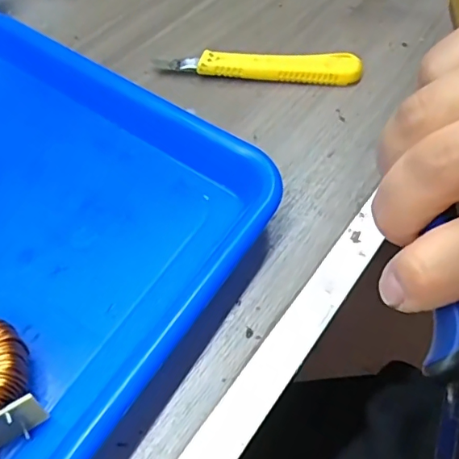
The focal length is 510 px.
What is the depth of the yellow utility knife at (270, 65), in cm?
34.8
